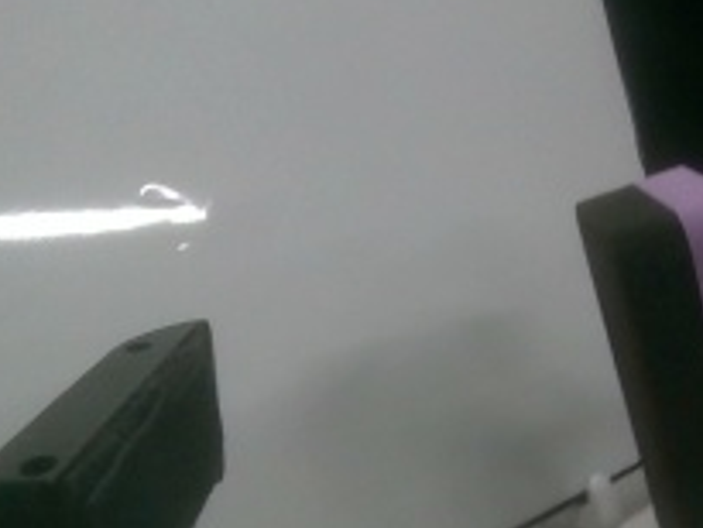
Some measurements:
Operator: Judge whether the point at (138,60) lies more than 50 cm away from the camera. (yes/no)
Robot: no
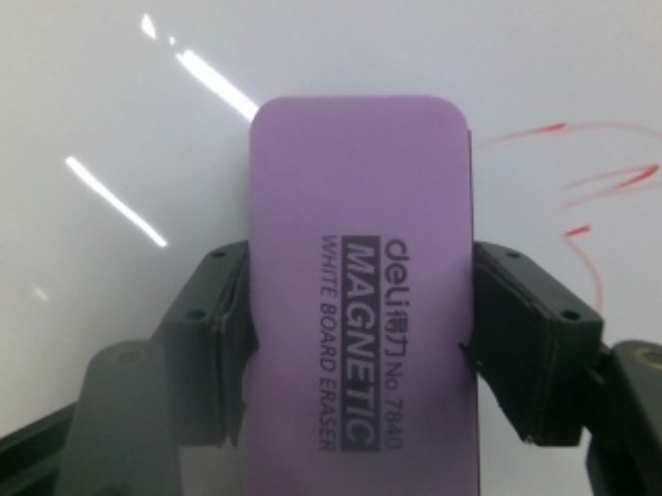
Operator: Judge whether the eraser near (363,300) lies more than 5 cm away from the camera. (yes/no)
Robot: yes
